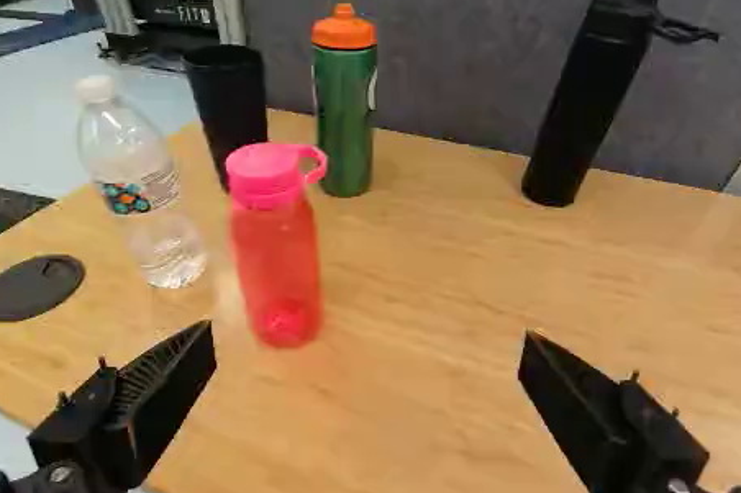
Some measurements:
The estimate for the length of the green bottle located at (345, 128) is 22 cm.
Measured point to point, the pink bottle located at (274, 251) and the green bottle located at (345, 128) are 24 cm apart.
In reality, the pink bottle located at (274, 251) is 6 cm wide.
